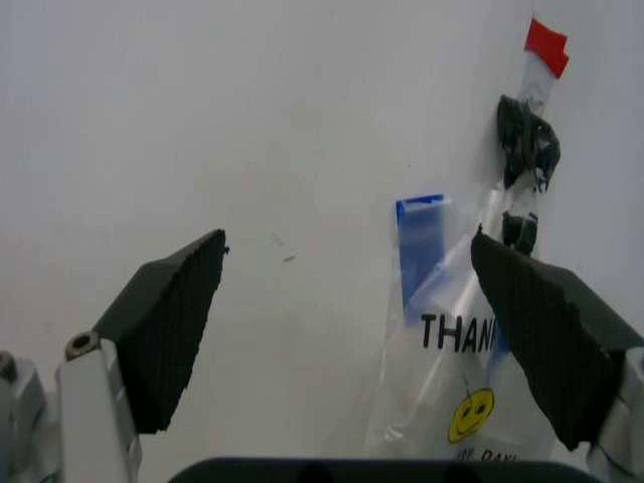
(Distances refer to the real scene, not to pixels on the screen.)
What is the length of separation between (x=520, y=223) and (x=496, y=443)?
0.757 ft

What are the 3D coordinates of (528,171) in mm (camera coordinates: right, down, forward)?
(231, -60, 358)

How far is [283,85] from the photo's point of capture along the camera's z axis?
1.039 feet

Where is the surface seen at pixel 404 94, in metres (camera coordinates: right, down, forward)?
(0.089, -0.118, 0.343)

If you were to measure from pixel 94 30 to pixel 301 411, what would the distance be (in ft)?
1.155

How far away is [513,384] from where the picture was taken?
43.1 cm

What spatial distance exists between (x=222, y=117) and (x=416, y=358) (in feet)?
0.940

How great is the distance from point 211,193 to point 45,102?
0.482ft

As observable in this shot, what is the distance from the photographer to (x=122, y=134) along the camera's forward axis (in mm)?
295

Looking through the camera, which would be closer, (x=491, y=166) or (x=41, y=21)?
(x=41, y=21)

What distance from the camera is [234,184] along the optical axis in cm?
32.5

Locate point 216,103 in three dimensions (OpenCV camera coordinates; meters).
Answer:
(-0.098, -0.100, 0.307)

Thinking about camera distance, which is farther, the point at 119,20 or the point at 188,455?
the point at 188,455

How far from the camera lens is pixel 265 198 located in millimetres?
335

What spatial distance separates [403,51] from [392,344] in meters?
0.248

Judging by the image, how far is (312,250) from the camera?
14.01 inches

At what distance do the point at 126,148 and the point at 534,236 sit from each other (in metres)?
0.443

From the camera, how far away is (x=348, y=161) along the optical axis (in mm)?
345

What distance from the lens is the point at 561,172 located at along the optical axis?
1.323 feet

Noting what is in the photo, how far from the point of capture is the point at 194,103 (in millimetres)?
303
